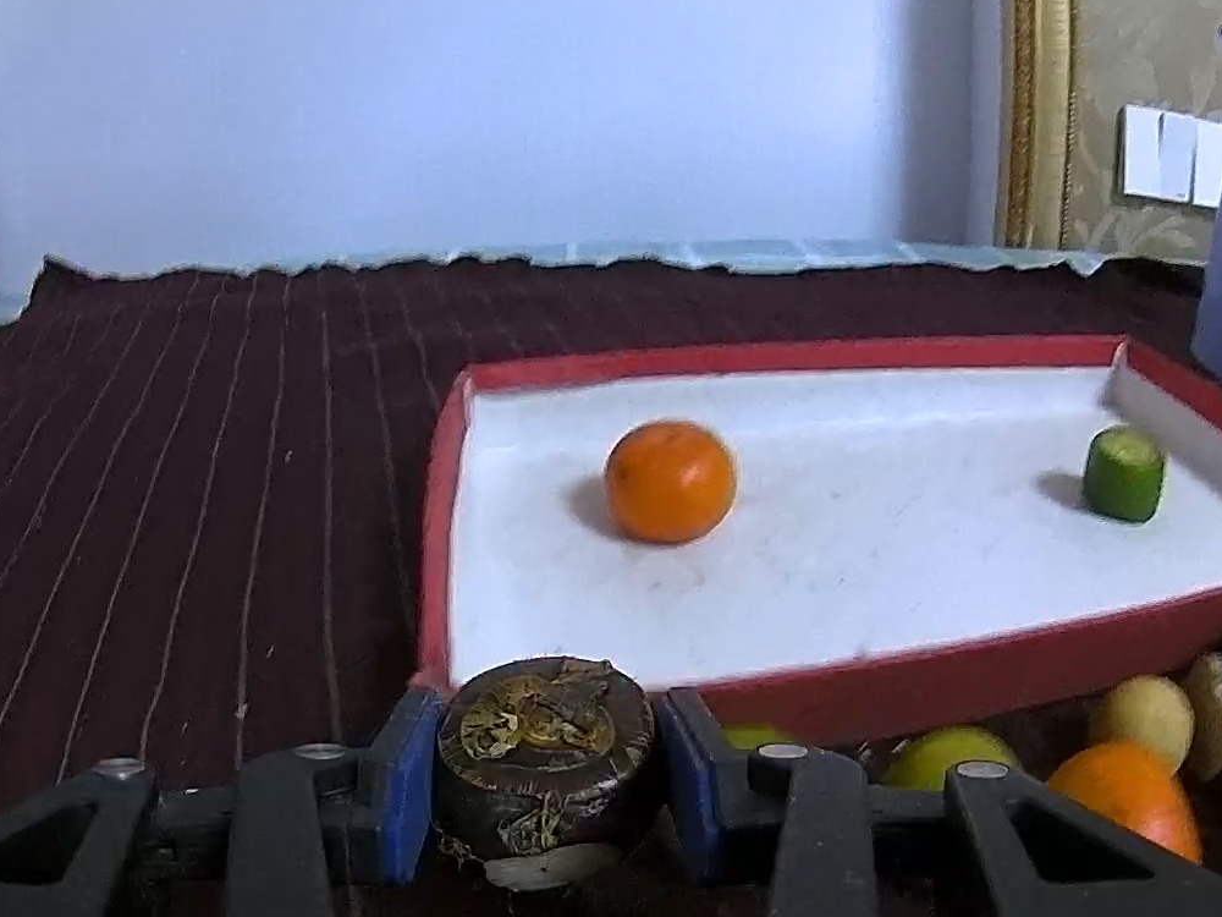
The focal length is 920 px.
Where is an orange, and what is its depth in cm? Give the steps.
Pixel: (671, 472)
Edge pixels: (604, 482), (736, 482)
Apparent size = 736 - 604 = 132 px
Actual size: about 4.3 cm
Distance from the camera = focal length * actual size / apparent size = 920 * 4.3 / 132 = 30.0 cm
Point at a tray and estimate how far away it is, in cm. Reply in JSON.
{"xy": [909, 565], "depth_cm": 28.0}
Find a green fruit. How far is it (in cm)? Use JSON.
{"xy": [923, 764], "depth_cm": 16.6}
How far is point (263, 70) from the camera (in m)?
0.898
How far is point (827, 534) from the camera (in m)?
0.298
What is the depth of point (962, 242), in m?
0.897
